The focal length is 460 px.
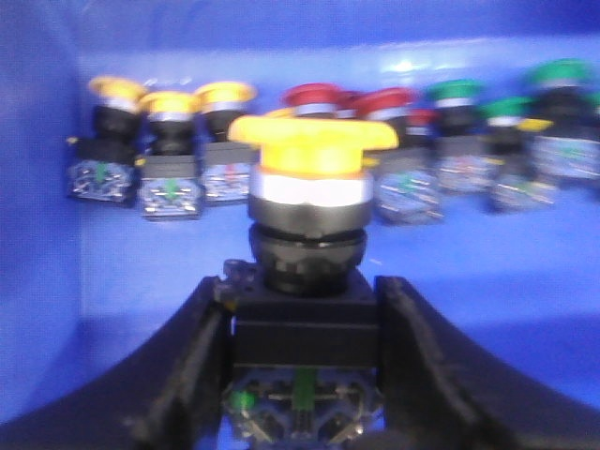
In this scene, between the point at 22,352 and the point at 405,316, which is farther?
the point at 22,352

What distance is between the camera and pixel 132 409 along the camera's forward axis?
0.06 m

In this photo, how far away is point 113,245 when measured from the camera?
1.012ft

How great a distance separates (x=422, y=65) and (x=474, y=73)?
0.04 metres

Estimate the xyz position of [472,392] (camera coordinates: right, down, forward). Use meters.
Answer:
(0.025, 0.027, 0.066)

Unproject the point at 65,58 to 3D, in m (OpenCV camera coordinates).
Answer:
(-0.151, -0.093, 0.297)

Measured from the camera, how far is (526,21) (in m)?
0.36

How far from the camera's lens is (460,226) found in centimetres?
32.9

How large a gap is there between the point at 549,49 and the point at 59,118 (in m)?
0.35

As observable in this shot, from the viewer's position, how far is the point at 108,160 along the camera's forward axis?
281 mm

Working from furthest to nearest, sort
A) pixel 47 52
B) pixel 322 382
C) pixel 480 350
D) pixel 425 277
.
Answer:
pixel 425 277, pixel 47 52, pixel 322 382, pixel 480 350

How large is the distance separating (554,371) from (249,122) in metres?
0.32

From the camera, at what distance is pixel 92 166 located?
28.1 centimetres

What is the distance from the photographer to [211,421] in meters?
0.10

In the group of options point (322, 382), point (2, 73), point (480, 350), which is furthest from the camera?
point (2, 73)

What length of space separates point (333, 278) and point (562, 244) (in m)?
0.29

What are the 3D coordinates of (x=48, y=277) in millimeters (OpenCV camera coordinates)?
(-141, 41, 259)

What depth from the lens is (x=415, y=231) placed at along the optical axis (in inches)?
12.86

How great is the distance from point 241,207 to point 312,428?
0.734 ft

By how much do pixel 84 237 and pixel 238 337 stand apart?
0.795 ft

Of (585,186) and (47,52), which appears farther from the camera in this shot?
(585,186)

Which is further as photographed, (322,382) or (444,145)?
(444,145)

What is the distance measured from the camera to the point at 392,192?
27.4cm
